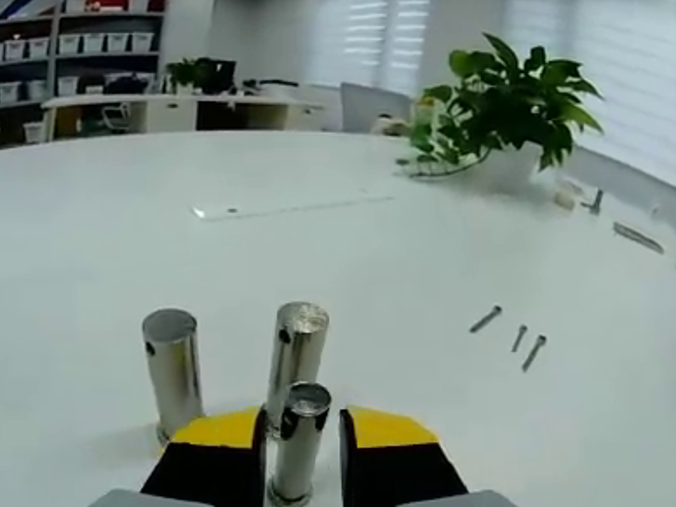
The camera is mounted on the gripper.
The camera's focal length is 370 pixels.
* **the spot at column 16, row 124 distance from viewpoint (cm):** 300
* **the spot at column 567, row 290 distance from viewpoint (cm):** 35
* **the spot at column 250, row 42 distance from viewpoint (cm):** 465
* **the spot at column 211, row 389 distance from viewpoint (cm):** 17
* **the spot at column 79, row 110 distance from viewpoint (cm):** 334
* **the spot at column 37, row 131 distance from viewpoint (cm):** 313
